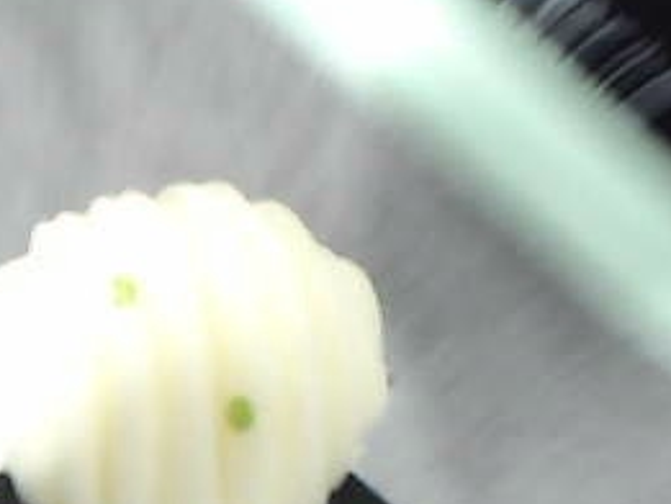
**Question:** Is the surface at (101,281) less than 20 cm out from the lens? Return a boolean.
**Answer:** True

**Question:** Do you have the ridged bun in sight? Return a boolean.
**Answer:** True

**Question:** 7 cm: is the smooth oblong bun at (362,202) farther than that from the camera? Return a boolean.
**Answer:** No smooth oblong bun in view.

